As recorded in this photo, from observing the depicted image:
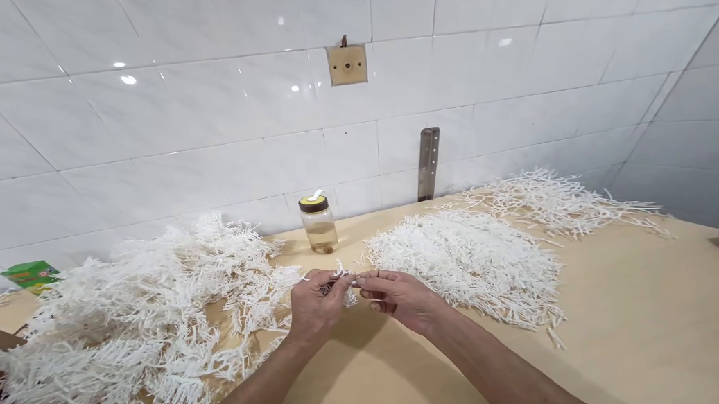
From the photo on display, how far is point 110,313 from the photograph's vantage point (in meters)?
0.269

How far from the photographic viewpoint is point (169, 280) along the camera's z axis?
33.5 cm

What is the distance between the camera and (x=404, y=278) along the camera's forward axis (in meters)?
0.338

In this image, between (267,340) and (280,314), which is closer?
(267,340)

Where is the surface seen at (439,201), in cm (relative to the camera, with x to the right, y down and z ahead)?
(25.1, 0.1, 77.7)

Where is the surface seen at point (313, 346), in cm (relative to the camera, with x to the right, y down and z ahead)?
(-5.6, 23.9, 25.5)

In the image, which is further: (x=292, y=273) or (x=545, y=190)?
(x=545, y=190)

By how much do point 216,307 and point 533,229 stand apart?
744mm

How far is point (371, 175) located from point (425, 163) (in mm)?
180

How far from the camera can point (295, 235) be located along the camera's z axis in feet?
2.020

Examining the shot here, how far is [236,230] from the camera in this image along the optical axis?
0.527 meters

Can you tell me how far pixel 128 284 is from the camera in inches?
11.33

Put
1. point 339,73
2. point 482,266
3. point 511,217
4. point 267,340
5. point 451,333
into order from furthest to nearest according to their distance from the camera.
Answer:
point 511,217
point 339,73
point 482,266
point 267,340
point 451,333

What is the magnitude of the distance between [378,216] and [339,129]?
352mm

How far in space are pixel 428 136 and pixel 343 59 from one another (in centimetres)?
33.0

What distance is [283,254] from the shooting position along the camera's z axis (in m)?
0.543

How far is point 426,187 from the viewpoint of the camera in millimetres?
786

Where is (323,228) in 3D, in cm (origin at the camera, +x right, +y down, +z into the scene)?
(-8.5, 8.5, 51.2)

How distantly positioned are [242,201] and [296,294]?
401 millimetres

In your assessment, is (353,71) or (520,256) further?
(353,71)

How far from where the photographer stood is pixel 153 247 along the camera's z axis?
37.6 cm

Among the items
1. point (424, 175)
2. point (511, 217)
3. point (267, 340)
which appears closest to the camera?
point (267, 340)

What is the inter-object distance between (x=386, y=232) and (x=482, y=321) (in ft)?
0.932
